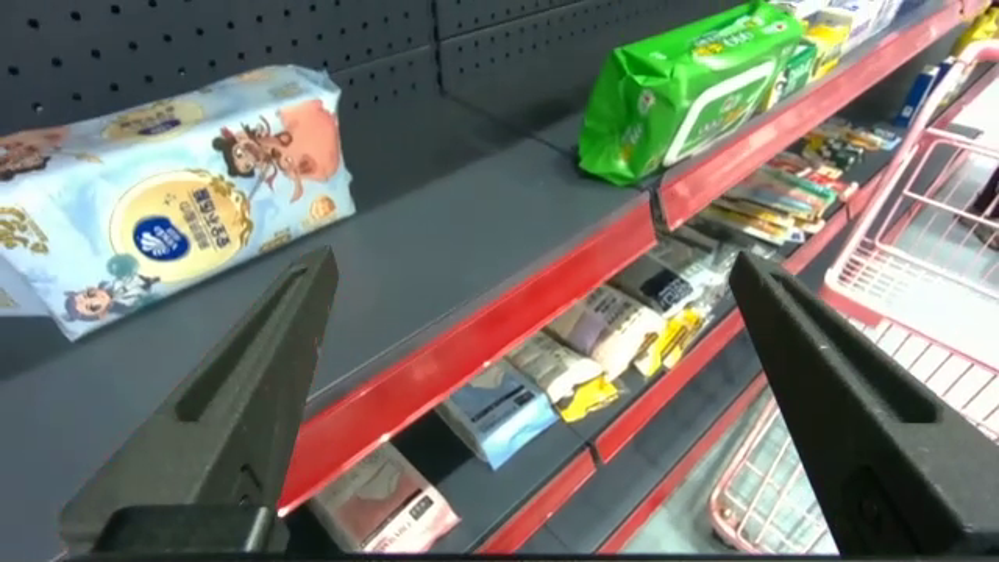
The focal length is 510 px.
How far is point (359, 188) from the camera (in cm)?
46.0
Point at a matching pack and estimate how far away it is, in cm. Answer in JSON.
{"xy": [172, 197], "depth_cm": 32.1}
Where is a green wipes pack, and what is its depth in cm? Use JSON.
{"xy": [696, 86], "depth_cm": 38.0}
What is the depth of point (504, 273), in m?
0.363
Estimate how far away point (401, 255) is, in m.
0.384
